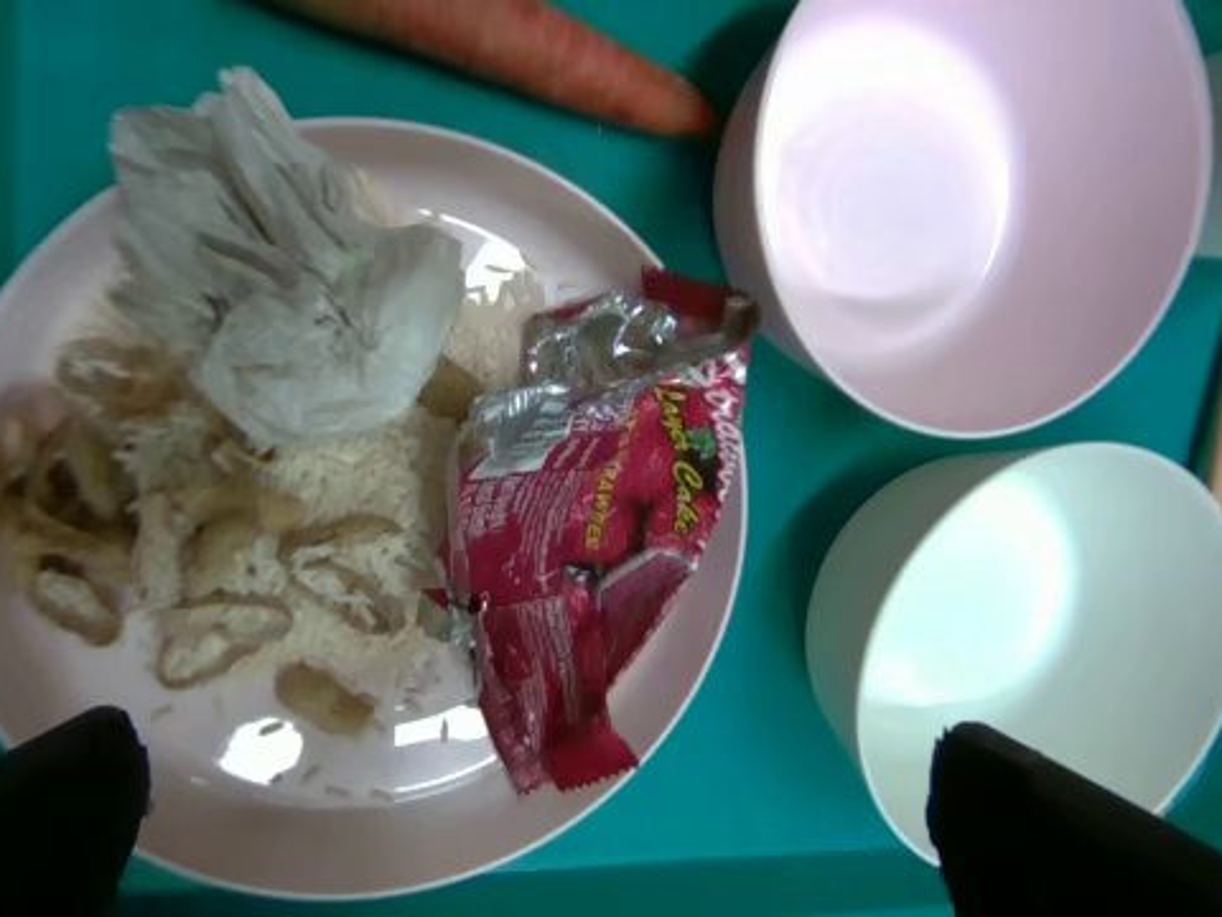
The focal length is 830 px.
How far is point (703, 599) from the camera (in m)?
0.221
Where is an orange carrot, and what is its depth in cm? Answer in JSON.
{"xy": [625, 87], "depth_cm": 19.3}
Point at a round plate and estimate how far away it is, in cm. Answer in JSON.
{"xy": [421, 818], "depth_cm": 22.1}
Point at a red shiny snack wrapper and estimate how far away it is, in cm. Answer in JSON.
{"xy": [596, 459], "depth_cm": 18.3}
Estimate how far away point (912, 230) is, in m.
0.229
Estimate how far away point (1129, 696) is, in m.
0.242
